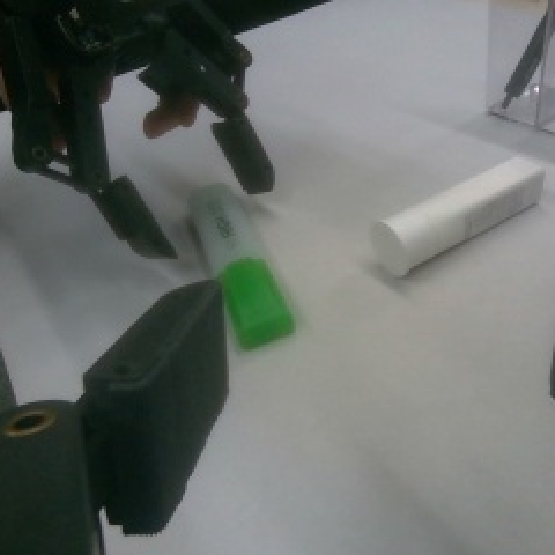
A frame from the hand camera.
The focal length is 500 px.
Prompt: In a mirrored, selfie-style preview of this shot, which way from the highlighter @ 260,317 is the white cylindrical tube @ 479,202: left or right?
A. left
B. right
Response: A

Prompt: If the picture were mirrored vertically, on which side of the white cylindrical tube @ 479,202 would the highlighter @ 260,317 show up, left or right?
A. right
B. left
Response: B

